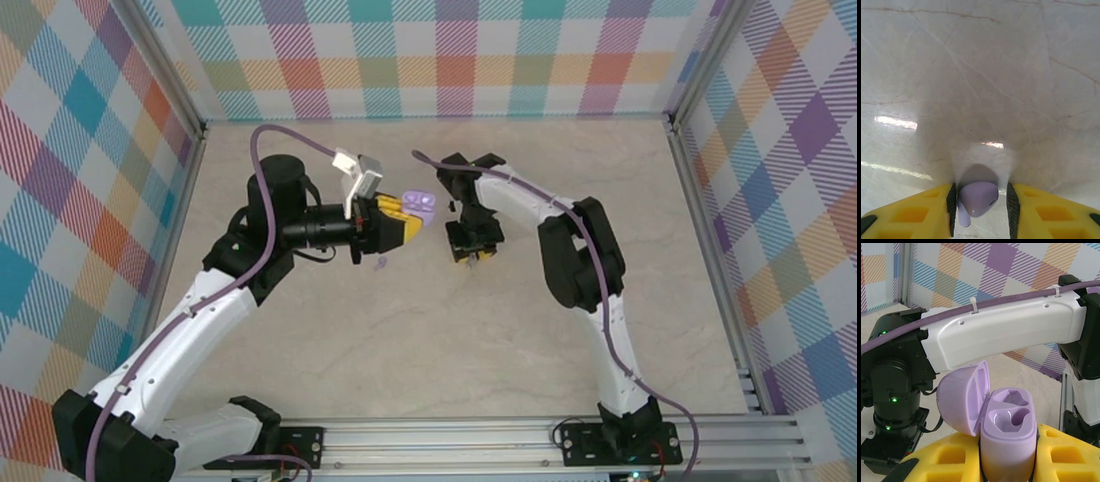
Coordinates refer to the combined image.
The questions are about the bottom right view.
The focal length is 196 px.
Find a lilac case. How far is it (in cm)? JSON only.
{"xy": [1007, 427], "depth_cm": 7.4}
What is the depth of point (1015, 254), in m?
0.640
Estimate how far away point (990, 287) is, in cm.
71.7
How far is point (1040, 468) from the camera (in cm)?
5.8
